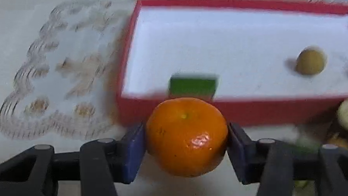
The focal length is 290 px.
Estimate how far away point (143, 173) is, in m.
0.180
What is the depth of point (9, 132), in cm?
19.8
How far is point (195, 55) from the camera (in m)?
0.304
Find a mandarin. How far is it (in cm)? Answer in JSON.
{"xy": [187, 137], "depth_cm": 12.9}
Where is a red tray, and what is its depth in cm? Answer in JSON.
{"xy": [273, 109], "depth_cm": 20.5}
